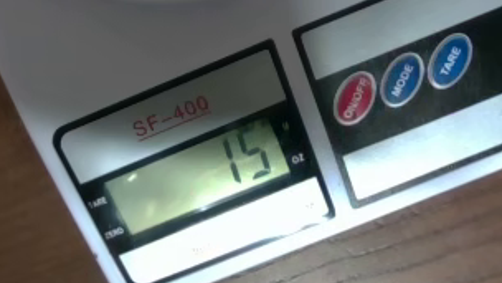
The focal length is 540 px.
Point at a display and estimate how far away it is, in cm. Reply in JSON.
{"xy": [233, 161], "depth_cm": 15.7}
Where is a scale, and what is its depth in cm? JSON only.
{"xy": [263, 93], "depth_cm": 15.1}
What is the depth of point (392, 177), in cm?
16.2
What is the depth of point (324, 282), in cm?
18.6
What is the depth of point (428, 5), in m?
0.15
